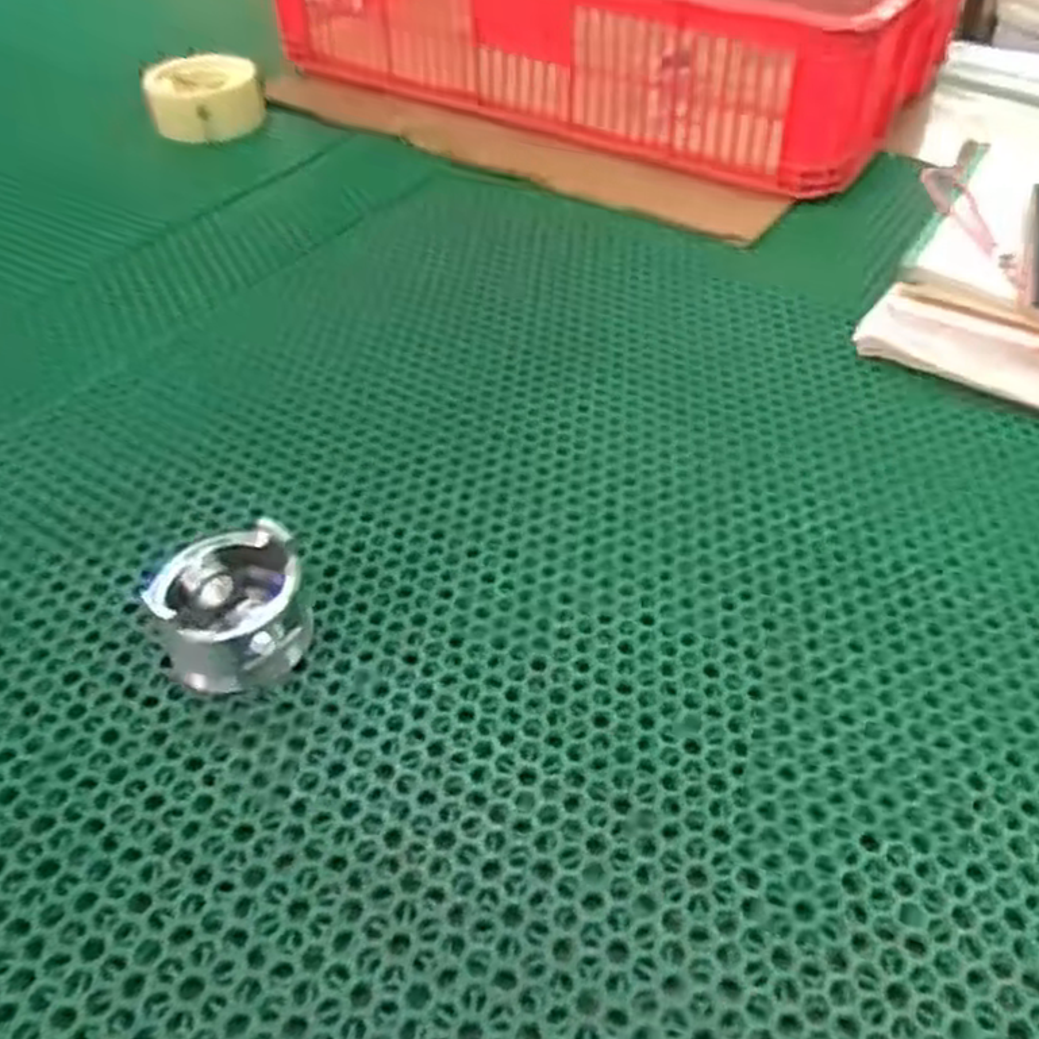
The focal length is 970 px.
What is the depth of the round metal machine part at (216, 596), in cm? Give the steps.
Endpoints: (145, 615), (302, 563)
Physical size ~ 7.7 cm
Size in the image = sqrt((302 - 145)**2 + (615 - 563)**2) = 165 px
Depth = focal length * physical size / size in the image = 970 * 7.7 / 165 = 45.3 cm
